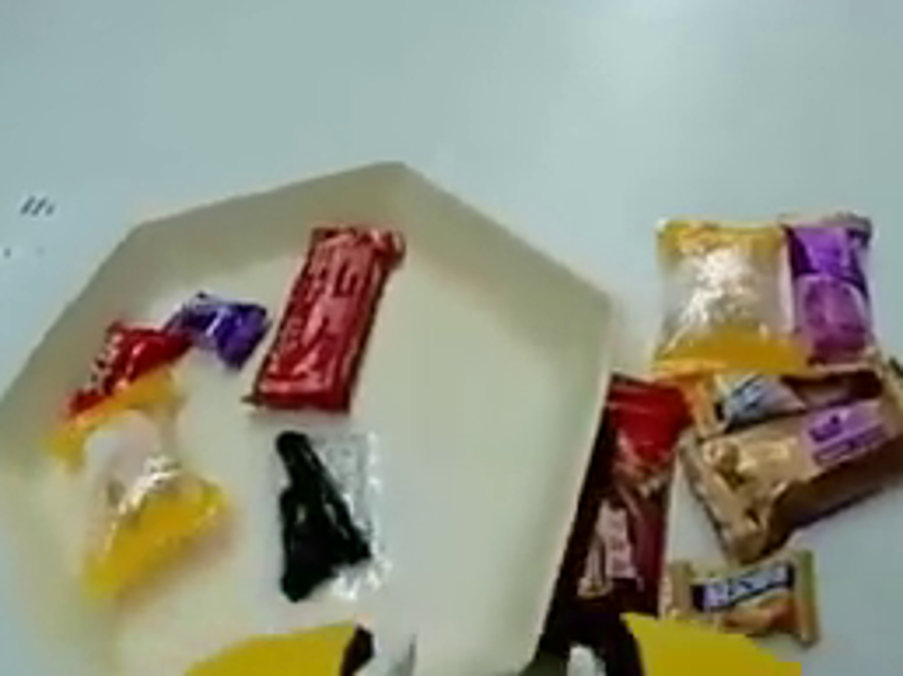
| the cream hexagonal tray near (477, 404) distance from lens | 231 millimetres. |
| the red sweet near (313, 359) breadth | 31 millimetres. |
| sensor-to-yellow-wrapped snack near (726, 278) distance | 241 millimetres. |
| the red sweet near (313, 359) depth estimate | 233 millimetres. |
